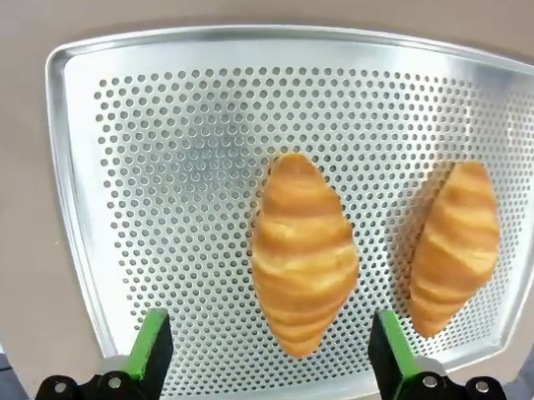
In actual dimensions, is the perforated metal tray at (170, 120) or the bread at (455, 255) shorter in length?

The bread.

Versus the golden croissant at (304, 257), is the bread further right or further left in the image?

Right.

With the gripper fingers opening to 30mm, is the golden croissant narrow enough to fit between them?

No.

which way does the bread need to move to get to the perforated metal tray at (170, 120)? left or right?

Left.

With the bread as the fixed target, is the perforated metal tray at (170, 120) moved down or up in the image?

Down.

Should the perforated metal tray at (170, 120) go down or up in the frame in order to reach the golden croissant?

Down.

